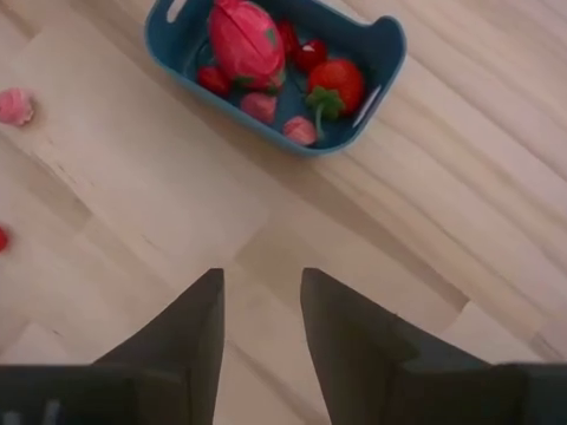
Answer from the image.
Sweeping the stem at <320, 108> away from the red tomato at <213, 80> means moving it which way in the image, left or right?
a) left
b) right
b
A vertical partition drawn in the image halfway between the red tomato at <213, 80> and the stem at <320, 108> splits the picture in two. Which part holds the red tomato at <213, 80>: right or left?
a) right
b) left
b
